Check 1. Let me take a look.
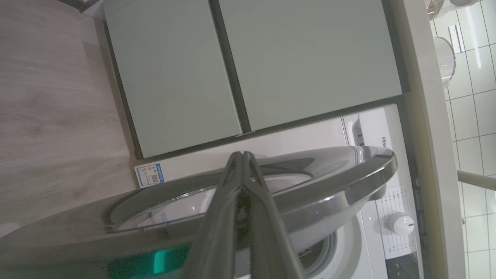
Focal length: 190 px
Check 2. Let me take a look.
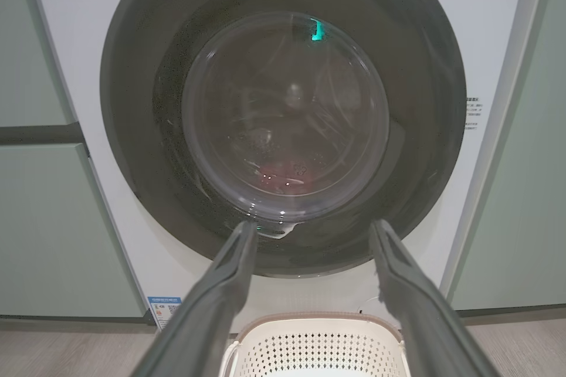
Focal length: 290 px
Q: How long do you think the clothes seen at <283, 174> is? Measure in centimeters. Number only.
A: 9.4
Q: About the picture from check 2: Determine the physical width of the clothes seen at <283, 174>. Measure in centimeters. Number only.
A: 5.8
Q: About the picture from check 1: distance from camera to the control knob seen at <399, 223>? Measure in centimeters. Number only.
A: 45.6
